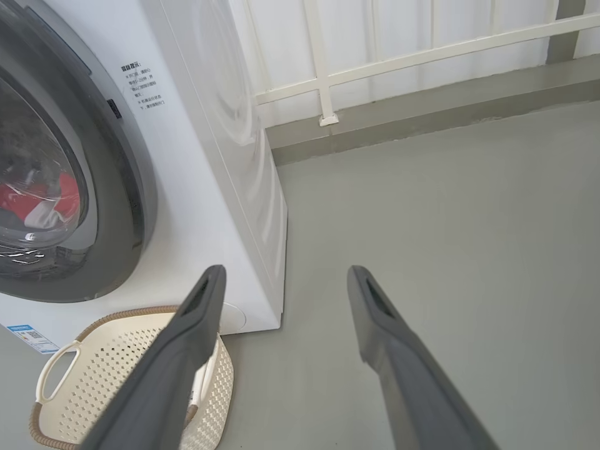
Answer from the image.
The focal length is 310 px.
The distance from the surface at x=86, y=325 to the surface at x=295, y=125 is 110.5 cm.
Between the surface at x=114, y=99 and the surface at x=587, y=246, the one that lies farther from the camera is the surface at x=587, y=246.
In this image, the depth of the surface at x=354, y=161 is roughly 114.2 cm.
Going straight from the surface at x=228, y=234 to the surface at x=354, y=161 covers 79.4 cm.
